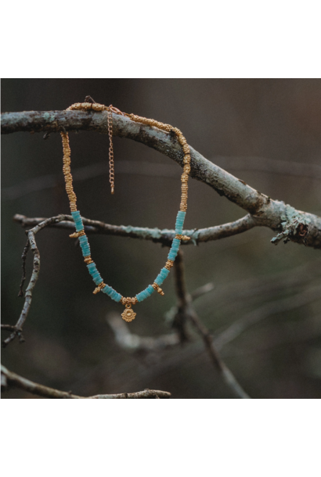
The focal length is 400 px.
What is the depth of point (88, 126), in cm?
28.0
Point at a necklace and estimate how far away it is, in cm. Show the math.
Location: (79, 221)
Endpoints: (113, 107), (134, 317)
Size in the image = sqrt((134 - 113)^2 + (317 - 107)^2) = 211 px
True size ≈ 17.5 cm
Depth = focal length * true size / size in the image = 400 * 17.5 / 211 = 33.2 cm
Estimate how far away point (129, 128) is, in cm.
28.9
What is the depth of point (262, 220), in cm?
33.5
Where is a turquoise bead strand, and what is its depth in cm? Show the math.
Location: (97, 274)
Endpoints: (84, 260), (173, 261)
Size in the image = sqrt((173 - 84)^2 + (261 - 260)^2) = 89 px
True size ≈ 7.4 cm
Depth = focal length * true size / size in the image = 400 * 7.4 / 89 = 33.3 cm
